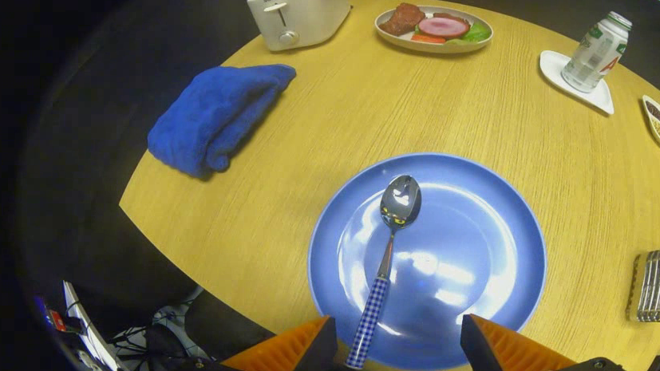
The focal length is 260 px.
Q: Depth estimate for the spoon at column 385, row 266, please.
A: Roughly 0.207 metres from the viewpoint.
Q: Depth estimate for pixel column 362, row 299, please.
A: Roughly 0.204 metres from the viewpoint.
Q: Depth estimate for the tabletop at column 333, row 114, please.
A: Roughly 0.323 metres from the viewpoint.
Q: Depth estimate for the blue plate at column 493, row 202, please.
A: Roughly 0.206 metres from the viewpoint.
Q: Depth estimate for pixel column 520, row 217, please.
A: Roughly 0.186 metres from the viewpoint.
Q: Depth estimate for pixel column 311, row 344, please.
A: Roughly 0.105 metres from the viewpoint.
